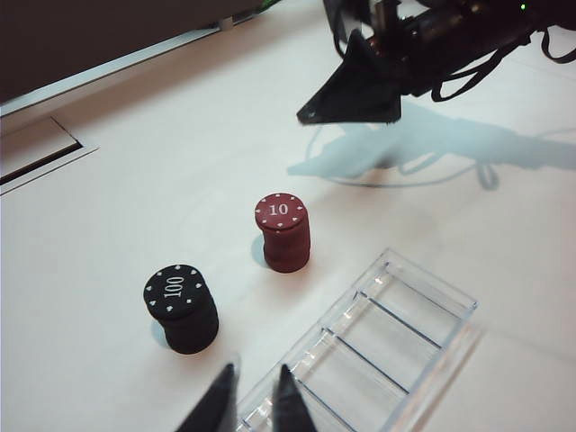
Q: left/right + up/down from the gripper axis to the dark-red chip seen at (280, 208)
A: left: 0.005 m and down: 0.068 m
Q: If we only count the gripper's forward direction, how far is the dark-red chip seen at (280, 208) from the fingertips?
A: 0.215 m
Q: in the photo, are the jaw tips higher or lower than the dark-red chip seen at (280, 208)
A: lower
